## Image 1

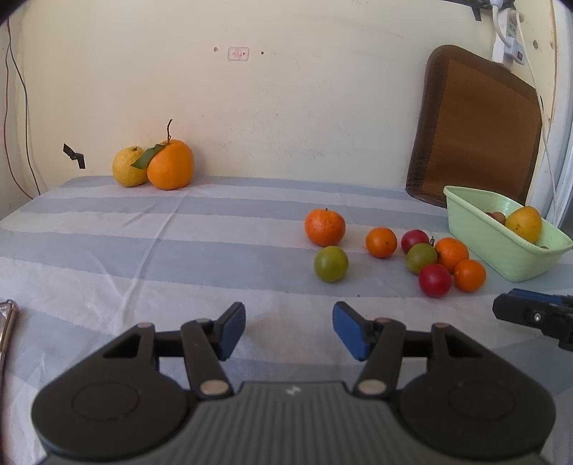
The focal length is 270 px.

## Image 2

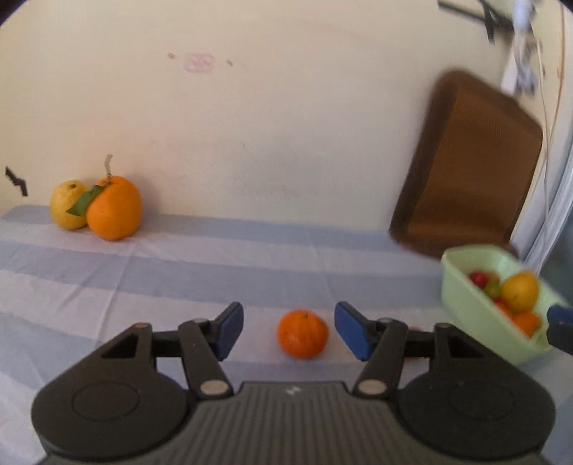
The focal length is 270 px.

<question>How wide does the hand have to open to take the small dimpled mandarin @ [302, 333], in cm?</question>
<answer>About 3.9 cm across.</answer>
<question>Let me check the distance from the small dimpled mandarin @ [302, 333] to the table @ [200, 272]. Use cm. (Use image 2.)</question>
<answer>It comes to 13.7 cm.</answer>
